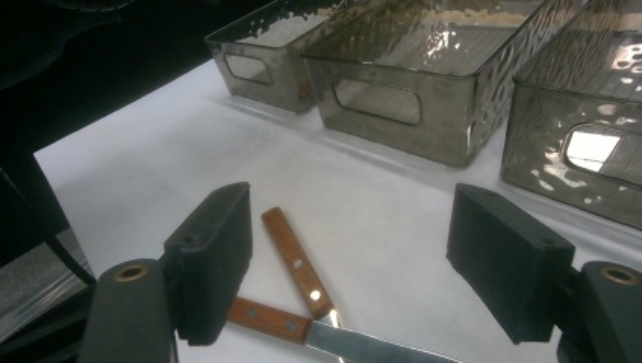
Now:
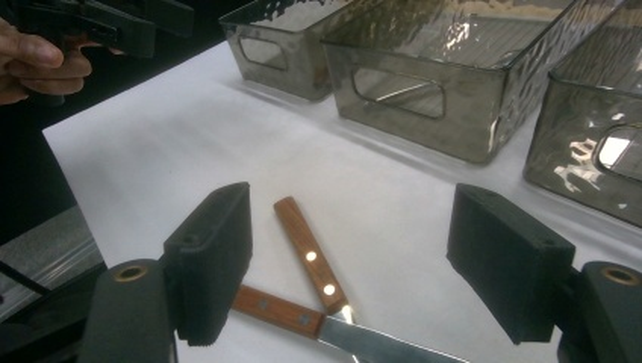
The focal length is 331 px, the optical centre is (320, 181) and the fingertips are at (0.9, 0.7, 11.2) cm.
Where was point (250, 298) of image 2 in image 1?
[238, 307]
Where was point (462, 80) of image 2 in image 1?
[436, 88]
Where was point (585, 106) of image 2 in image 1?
[550, 107]
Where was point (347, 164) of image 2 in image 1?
[332, 172]
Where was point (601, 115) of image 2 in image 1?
[567, 115]
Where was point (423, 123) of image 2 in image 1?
[403, 130]
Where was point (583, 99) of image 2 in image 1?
[547, 100]
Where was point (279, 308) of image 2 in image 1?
[267, 315]
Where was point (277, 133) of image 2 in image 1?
[265, 146]
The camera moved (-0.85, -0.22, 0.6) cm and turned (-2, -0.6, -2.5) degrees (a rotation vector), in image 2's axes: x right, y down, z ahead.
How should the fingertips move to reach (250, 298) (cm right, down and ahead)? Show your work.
In image 1: (238, 307)
Lens distortion: small
Corrected for the turn = (238, 307) rotated by (2, 0.6, 2.5) degrees = (238, 290)
Disparity in x = 238 − 250 = -12 px
Pixels from centre = 238 − 320 = -82 px
Depth = (focal length × move right − pixels from centre × move ahead) ÷ disparity = (331 × (-0.85) − (-82) × 0.6) ÷ (-12) = (-281.35 − (-49.2)) ÷ (-12) = -232.15 ÷ (-12) = 19.3 cm
Right of the camera = (x − centre x) × depth ÷ focal length = (250 − 320) × 19.3 ÷ 331 = -4.1 cm
Down from the camera = (y − centre y) × depth ÷ focal length = (298 − 181) × 19.3 ÷ 331 = 6.8 cm
Offset = (right, down, depth) − fingertips = (-4.1, 6.8, 19.3) − (0.9, 0.7, 11.2) = (-5.0, 6.1, 8.1) cm
If I closed now, would that point be between the fingertips? no
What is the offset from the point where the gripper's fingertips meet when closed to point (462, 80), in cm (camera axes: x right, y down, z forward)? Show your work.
In image 1: (436, 88)
Lens distortion: small
Corrected for the turn = (436, 88) rotated by (2, 0.6, 2.5) degrees = (445, 80)
Disparity in x = 445 − 462 = -17 px
Pixels from centre = 445 − 320 = 125 px
Depth = (focal length × move right − pixels from centre × move ahead) ÷ disparity = (331 × (-0.85) − 125 × 0.6) ÷ (-17) = (-281.35 − 75) ÷ (-17) = -356.35 ÷ (-17) = 21.0 cm
Right of the camera = (x − centre x) × depth ÷ focal length = (462 − 320) × 21.0 ÷ 331 = 9.0 cm
Down from the camera = (y − centre y) × depth ÷ focal length = (80 − 181) × 21.0 ÷ 331 = -6.4 cm
Offset = (right, down, depth) − fingertips = (9.0, -6.4, 21.0) − (0.9, 0.7, 11.2) = (8.1, -7.1, 9.8) cm
If I closed now, would that point be between the fingertips? no
